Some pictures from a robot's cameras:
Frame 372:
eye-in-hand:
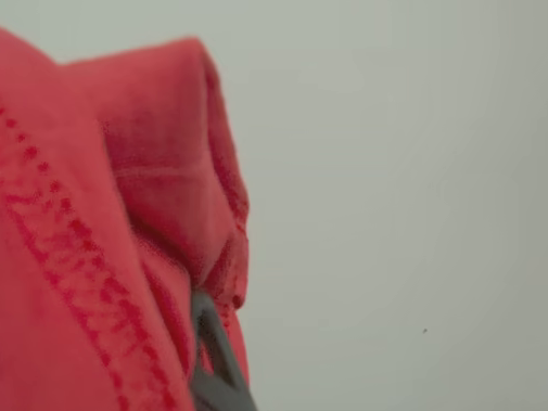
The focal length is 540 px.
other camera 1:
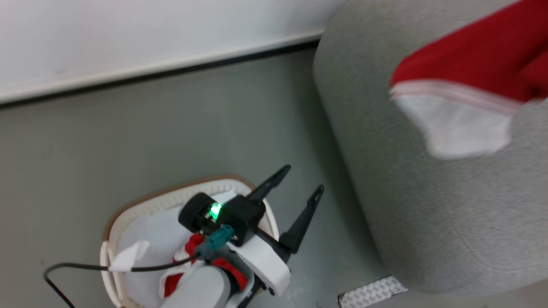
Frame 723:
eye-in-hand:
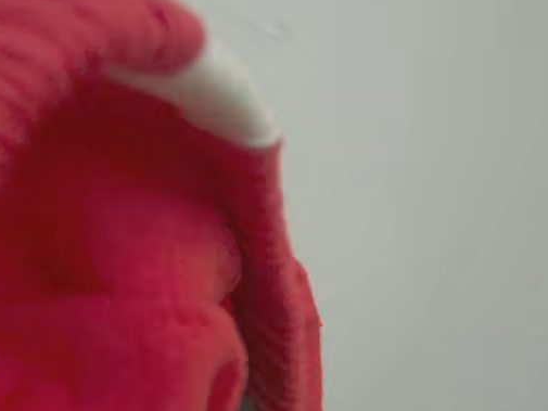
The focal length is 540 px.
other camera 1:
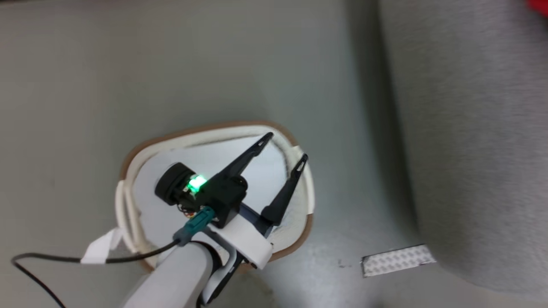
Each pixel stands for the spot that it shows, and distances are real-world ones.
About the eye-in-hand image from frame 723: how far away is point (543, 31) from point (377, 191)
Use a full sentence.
Point (377, 191) and point (543, 31) sit about 207 mm from each other.
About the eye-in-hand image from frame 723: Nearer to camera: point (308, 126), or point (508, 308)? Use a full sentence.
In the comparison between point (308, 126) and point (508, 308), the closer to the camera is point (308, 126).
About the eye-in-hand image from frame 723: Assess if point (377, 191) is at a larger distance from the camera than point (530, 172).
No
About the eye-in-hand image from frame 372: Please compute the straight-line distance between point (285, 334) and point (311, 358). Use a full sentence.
The vector from point (285, 334) to point (311, 358) has a length of 42 mm.
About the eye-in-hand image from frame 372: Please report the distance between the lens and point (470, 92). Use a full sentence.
The camera's distance to point (470, 92) comes out to 558 mm.
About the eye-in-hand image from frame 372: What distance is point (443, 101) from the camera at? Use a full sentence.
Point (443, 101) is at a depth of 550 mm.
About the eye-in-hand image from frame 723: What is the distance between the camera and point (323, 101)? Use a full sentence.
Along the camera's viewing axis, point (323, 101) is 414 mm out.
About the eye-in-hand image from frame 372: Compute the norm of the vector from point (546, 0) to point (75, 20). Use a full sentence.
Point (546, 0) and point (75, 20) are 438 mm apart.
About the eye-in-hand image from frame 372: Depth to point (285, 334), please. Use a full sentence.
Judging by eye, point (285, 334) is 540 mm from the camera.
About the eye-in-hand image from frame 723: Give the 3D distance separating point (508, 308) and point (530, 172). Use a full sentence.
Going straight from point (508, 308) to point (530, 172) covers 142 mm.
